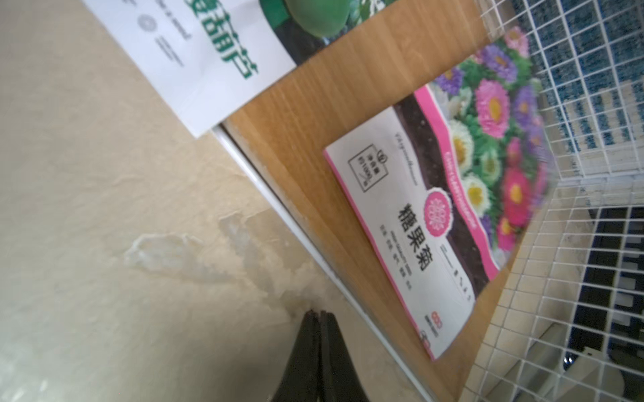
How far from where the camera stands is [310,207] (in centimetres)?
9.0

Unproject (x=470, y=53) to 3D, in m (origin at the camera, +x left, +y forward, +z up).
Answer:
(-0.100, 0.149, 0.089)

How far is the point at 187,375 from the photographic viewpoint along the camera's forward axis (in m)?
0.079

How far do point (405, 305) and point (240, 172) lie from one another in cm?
9.7

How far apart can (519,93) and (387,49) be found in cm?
10.6

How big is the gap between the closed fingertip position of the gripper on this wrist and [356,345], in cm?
3.1

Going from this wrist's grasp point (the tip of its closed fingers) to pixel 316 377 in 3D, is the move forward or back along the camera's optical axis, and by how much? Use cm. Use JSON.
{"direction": "back", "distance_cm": 3.2}

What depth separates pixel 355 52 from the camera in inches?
4.10

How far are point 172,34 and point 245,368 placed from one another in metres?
0.111

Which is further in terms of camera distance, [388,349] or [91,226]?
[388,349]

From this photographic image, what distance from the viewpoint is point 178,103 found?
0.069m

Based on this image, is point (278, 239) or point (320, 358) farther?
point (278, 239)

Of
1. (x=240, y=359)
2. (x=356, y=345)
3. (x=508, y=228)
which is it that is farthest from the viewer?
(x=508, y=228)

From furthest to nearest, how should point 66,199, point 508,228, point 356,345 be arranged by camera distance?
point 508,228, point 356,345, point 66,199

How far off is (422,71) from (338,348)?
13.2 cm

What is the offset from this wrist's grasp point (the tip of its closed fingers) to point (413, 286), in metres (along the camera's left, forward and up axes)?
(-0.047, 0.017, 0.010)

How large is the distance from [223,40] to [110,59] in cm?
3.6

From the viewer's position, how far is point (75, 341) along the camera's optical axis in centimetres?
6.7

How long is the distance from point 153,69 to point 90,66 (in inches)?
0.98

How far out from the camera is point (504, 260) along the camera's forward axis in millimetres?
145

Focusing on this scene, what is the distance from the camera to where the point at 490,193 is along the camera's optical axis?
13.6cm

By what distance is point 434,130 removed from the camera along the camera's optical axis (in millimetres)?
116

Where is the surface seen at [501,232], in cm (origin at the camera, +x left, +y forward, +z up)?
(-11.6, 14.2, -2.0)

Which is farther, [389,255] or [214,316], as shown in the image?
[389,255]

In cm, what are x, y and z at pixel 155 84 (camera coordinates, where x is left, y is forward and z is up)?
(4.7, 6.5, 3.1)

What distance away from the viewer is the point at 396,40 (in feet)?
0.383

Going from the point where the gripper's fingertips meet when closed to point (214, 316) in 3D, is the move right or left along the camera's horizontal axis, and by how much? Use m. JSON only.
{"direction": "left", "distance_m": 0.039}
